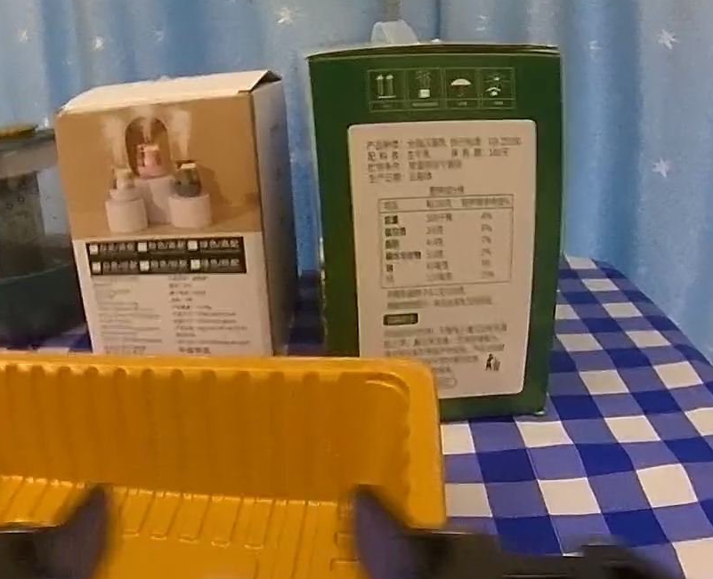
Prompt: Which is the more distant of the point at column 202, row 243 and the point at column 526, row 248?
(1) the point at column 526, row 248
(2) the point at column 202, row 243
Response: (2)

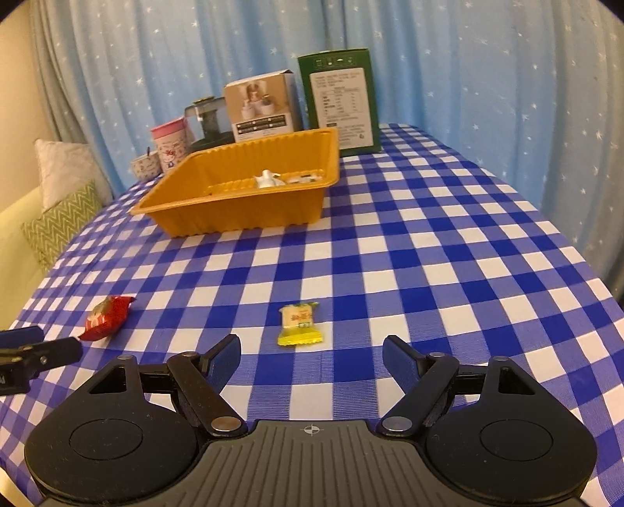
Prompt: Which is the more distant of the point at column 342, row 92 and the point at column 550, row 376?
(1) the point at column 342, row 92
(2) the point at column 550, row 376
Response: (1)

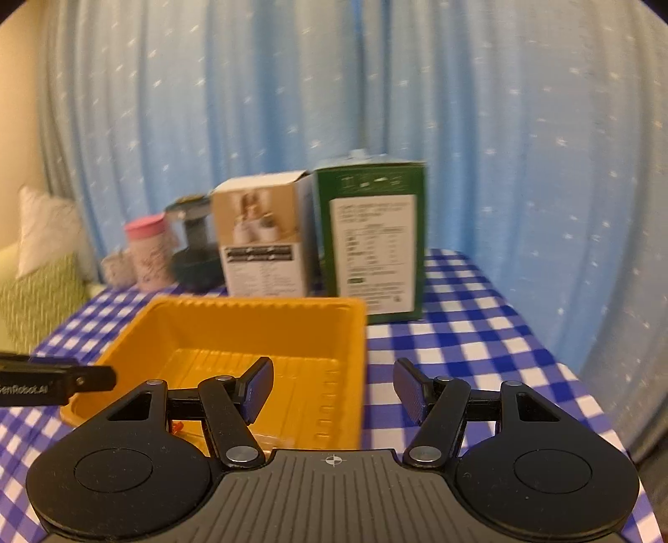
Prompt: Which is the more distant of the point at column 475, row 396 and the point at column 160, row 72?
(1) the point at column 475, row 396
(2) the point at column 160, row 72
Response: (2)

